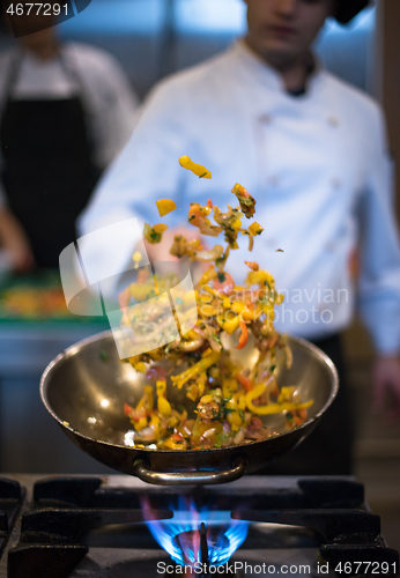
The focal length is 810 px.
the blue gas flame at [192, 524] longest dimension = 112 mm.
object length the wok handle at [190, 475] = 109 mm.
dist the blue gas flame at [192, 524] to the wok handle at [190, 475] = 166 mm.
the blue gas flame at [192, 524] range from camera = 948 mm.
